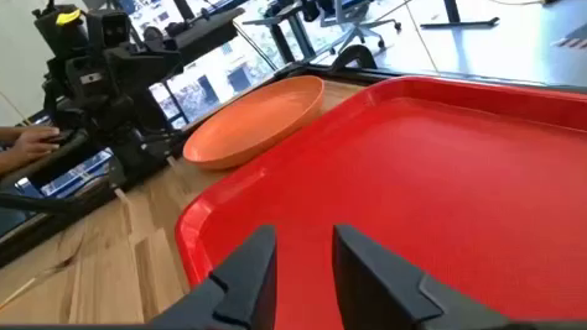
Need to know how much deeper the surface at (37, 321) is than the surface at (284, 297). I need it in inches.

Depth-wise, the surface at (37, 321) exceeds the surface at (284, 297) by 5 inches.

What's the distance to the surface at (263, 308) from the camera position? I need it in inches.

The surface at (263, 308) sits 3 inches from the camera.

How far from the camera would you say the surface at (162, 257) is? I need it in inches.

Relative to the camera, the surface at (162, 257) sits at a depth of 18 inches.

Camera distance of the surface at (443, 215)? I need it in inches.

The distance from the camera to the surface at (443, 215) is 13 inches.

